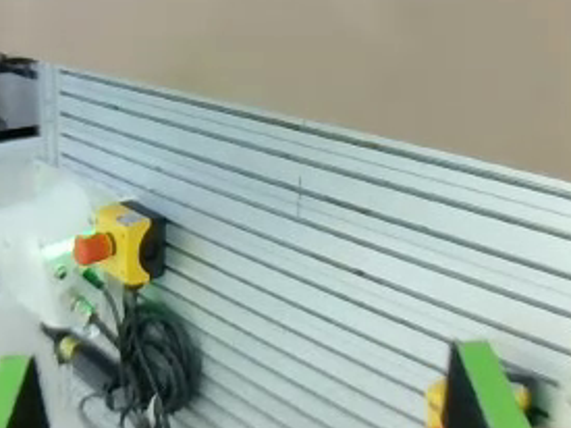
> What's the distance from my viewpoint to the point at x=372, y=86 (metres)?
Its depth is about 0.462 metres.
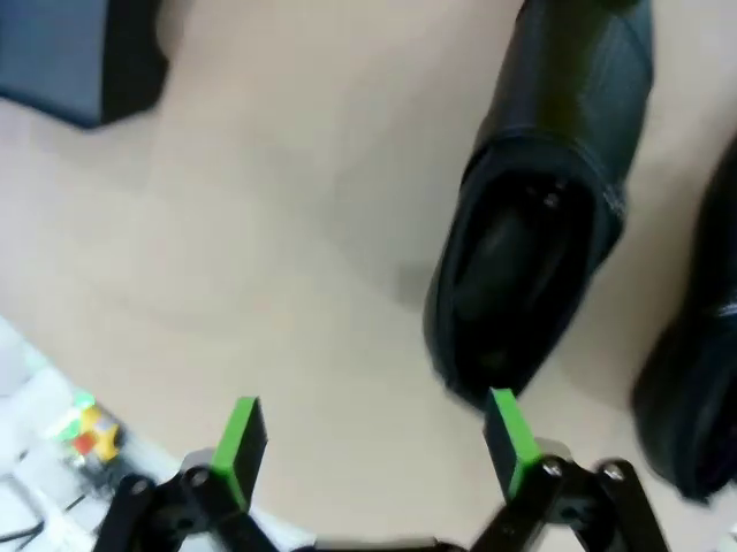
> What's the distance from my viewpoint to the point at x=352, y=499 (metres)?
Its depth is about 0.351 metres.
